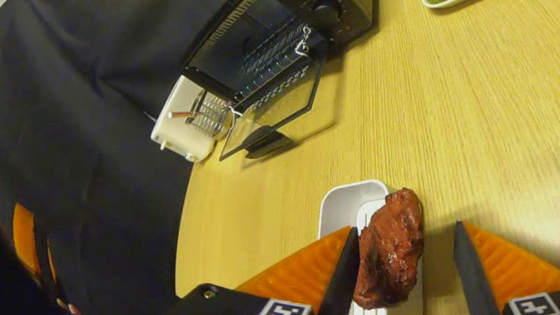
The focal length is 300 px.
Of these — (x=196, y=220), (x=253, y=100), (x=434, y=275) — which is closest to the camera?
(x=434, y=275)

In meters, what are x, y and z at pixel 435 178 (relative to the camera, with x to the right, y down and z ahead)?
(0.112, 0.021, 0.194)

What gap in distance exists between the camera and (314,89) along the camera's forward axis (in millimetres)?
325

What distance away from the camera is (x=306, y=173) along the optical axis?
1.133 ft

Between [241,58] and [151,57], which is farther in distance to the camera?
[151,57]

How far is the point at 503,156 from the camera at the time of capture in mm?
150

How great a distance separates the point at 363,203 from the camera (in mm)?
229

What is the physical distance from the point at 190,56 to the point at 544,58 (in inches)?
19.60

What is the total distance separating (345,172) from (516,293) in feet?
0.743

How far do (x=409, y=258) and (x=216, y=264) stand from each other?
45.4cm

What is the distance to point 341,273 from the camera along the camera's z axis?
109 mm

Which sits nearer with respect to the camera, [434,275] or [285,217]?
[434,275]

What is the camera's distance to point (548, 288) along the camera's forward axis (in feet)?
0.193

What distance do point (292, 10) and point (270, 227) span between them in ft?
1.034

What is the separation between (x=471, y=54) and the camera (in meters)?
0.197

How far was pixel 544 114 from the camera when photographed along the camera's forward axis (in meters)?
0.128

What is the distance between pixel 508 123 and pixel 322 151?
0.691ft

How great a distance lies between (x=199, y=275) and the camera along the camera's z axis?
1.898 feet

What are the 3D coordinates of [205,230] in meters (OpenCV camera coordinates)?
(-0.174, 0.179, 0.613)

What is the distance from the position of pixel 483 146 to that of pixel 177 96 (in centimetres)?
67.7

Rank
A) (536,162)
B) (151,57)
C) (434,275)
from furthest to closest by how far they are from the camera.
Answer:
(151,57) > (434,275) > (536,162)

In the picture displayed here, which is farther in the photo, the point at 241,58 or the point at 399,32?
the point at 241,58

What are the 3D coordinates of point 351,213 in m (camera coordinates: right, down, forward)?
(0.055, 0.052, 0.232)
